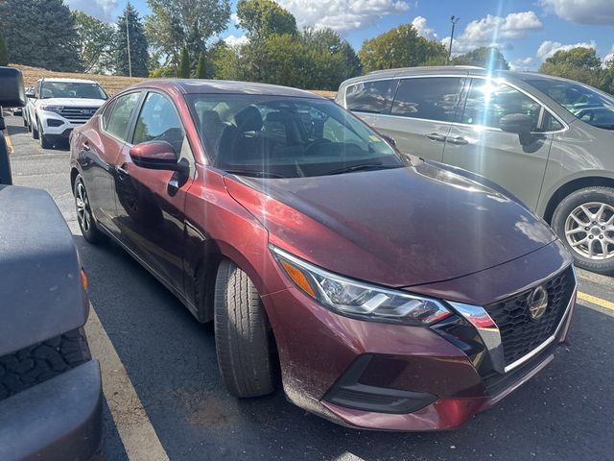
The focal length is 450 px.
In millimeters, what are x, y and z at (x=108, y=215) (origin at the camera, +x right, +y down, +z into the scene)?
(-1603, -120, 3633)

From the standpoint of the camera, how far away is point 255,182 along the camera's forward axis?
235cm

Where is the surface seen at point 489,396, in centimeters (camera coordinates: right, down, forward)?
(74, 67, 181)

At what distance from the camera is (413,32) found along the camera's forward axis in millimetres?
72625

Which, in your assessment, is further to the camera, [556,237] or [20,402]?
[556,237]

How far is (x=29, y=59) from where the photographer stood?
45.7m

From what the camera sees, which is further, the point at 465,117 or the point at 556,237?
the point at 465,117

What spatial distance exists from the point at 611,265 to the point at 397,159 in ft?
7.55

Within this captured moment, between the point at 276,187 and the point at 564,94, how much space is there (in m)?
3.71

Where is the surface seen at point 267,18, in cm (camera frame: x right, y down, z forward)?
(-630, -3347, 7106)

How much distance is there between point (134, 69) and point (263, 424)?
63788mm

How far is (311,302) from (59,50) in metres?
54.8

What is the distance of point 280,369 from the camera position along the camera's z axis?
6.92ft

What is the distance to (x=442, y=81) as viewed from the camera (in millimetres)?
5129

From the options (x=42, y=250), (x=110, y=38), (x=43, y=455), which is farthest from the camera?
(x=110, y=38)

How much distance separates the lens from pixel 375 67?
2822 inches

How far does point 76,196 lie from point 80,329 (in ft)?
12.1

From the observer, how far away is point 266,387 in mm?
2162

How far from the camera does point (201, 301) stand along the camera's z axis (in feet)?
8.17

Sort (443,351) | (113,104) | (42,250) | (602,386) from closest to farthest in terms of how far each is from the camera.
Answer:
(42,250), (443,351), (602,386), (113,104)

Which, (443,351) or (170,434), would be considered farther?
(170,434)

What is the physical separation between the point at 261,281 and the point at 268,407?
0.74m

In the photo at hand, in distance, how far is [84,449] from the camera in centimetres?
116
